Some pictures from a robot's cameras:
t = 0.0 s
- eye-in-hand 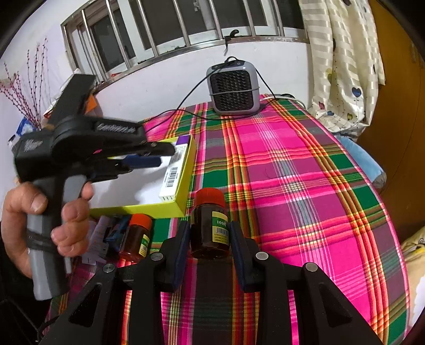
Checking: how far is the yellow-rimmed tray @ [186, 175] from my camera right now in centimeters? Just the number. 22.2
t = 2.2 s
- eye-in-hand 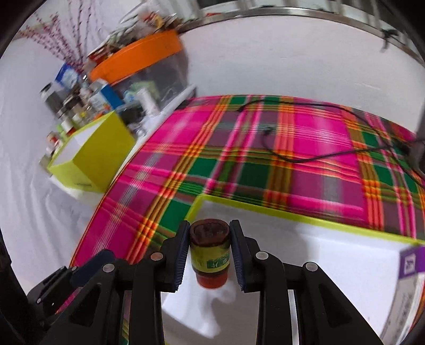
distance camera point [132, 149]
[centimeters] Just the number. 33.5
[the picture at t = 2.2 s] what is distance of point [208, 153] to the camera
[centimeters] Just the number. 24.6
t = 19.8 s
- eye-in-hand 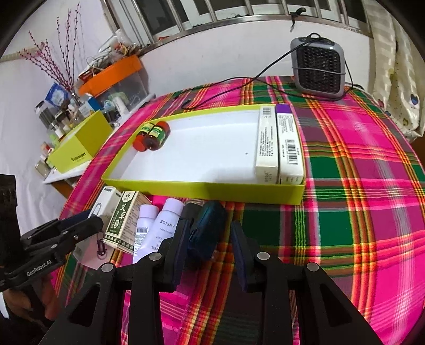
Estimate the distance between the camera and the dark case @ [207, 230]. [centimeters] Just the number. 13.5
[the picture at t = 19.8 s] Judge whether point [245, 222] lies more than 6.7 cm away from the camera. Yes
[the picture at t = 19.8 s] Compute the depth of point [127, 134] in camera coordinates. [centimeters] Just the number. 39.0
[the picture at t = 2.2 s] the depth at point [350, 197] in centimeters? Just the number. 13.9
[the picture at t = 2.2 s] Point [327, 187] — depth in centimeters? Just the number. 15.7
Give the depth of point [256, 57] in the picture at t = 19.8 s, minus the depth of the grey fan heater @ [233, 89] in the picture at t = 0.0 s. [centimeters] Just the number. 15.3
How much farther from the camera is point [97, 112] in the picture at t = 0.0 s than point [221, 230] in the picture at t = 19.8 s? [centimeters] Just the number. 46.6
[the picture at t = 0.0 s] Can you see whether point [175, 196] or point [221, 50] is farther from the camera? point [221, 50]
